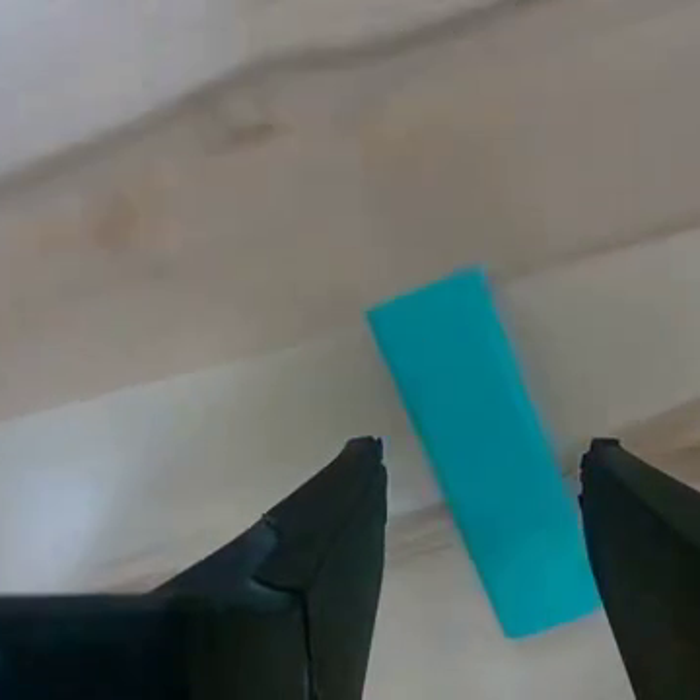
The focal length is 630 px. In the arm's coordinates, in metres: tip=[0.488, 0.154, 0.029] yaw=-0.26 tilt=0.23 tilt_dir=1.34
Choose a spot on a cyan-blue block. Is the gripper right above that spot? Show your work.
Cyan-blue block: at (442, 337)
Where the gripper would land: (478, 439)
Gap right in the picture ≈ -0.008 m
Gap up in the picture ≈ 0.021 m
Picture right, in the arm's axes = (cos(yaw), sin(yaw)) = (cos(-0.26), sin(-0.26)) = (0.966, -0.257)
Picture up, in the arm's axes = (-sin(yaw), cos(yaw)) = (0.257, 0.966)
Move = gap right × picture right + gap up × picture up = -0.008 × (0.966, -0.257) + 0.021 × (0.257, 0.966) = (-0.002, 0.022) m
Goal = tip + move = (0.488, 0.154) + (-0.002, 0.022) = (0.486, 0.176) m
Distance to move = √((-0.002)² + 0.022²) = 0.022 m
Lined up (within 0.02 m)? 0.022 ≥ 0.02, so no
